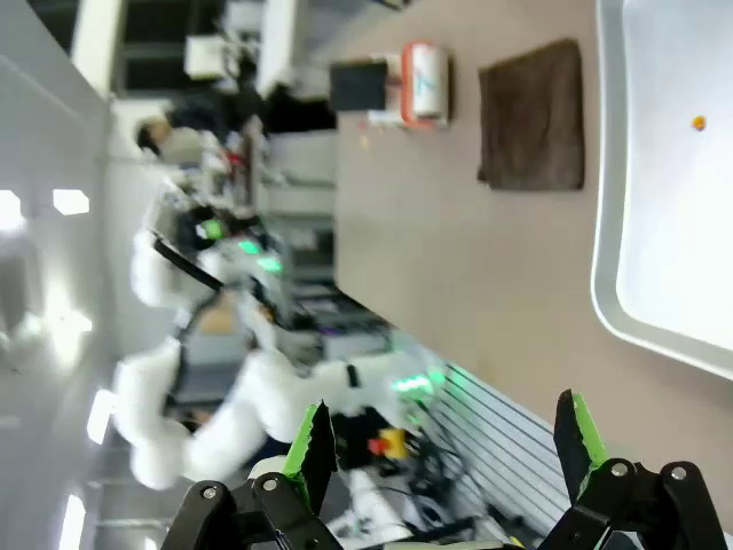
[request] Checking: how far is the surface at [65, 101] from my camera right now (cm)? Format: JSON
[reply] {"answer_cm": 319.9}
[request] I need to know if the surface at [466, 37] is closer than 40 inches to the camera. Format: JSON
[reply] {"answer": true}
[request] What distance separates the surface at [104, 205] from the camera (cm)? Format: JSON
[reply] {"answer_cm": 496.4}
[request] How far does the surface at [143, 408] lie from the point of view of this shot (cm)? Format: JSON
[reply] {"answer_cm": 74.3}
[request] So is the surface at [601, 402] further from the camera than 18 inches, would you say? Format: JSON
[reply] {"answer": false}
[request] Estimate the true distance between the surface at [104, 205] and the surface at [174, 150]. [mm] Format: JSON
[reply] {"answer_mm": 1252}
